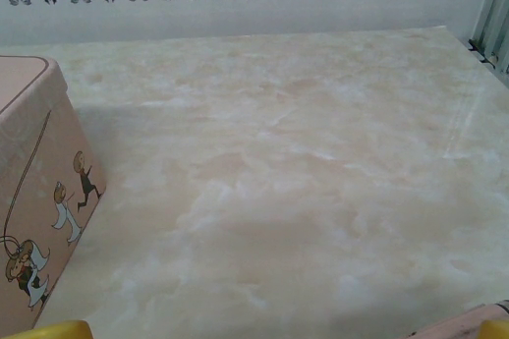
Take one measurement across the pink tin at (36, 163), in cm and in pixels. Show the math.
Real span ≈ 12.8 cm
Endpoints: (36, 58), (36, 318)
Apparent span = 318 - 58 = 260 px
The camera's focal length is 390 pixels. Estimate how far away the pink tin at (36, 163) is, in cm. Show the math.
Depth = focal length * real span / apparent span = 390 * 12.8 / 260 = 19.2 cm
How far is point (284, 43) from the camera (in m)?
0.407
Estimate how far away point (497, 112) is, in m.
0.316
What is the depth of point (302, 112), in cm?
31.4
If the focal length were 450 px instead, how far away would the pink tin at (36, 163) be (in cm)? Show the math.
Depth = focal length * real span / apparent span = 450 * 12.8 / 260 = 22.2 cm
